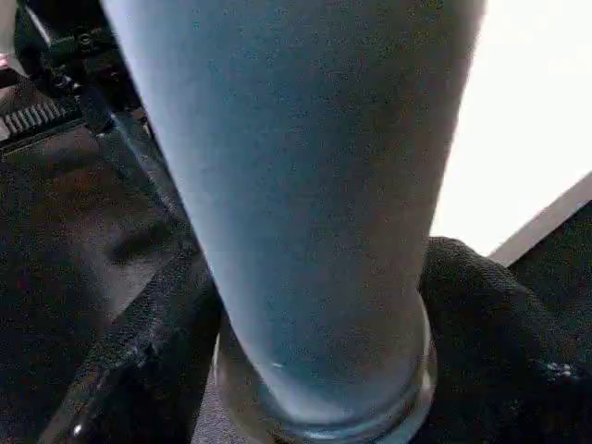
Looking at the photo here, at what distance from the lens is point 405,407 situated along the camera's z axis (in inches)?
3.49

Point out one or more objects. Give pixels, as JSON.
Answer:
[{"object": "leg", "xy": [305, 185]}]

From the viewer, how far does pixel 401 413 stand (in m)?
0.088

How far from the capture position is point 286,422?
8.8 centimetres
